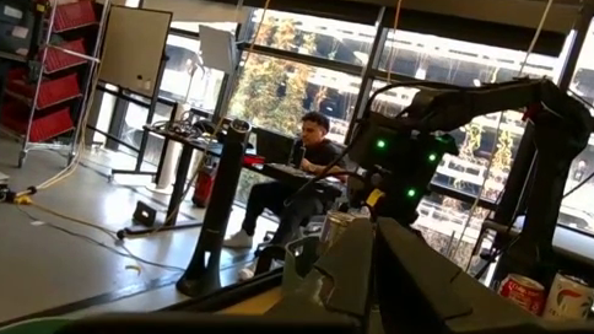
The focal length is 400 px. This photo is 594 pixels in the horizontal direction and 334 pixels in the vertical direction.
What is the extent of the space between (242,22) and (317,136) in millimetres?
1892

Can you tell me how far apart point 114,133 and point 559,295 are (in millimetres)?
4463

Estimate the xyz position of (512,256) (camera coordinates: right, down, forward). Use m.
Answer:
(0.381, 0.158, 0.672)

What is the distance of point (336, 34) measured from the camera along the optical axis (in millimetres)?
3597

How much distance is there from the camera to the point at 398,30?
3350 millimetres

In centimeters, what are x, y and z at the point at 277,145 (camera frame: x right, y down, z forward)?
(-11.9, -14.1, 264.4)

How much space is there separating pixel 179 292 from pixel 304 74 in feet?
7.31

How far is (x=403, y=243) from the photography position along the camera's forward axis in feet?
0.28

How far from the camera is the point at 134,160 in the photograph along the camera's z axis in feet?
13.99

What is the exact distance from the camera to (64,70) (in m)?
3.79

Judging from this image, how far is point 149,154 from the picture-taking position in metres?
4.20

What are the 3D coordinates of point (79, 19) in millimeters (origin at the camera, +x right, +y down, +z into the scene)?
(-1919, -1309, 3640)

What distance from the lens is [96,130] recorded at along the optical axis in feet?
14.14

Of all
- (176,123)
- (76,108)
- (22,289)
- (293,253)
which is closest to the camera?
(293,253)

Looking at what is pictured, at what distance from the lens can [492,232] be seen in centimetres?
111.6

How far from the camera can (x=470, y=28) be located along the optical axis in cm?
309.9

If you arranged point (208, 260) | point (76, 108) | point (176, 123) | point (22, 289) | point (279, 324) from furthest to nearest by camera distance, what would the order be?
1. point (76, 108)
2. point (176, 123)
3. point (208, 260)
4. point (22, 289)
5. point (279, 324)

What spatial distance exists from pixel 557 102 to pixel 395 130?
0.932ft

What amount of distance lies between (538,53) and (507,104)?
2.86m

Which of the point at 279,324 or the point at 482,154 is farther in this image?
the point at 482,154

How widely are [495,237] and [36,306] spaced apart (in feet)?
6.43

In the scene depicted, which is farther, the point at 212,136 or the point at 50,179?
the point at 50,179

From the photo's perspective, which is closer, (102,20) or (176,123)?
(176,123)
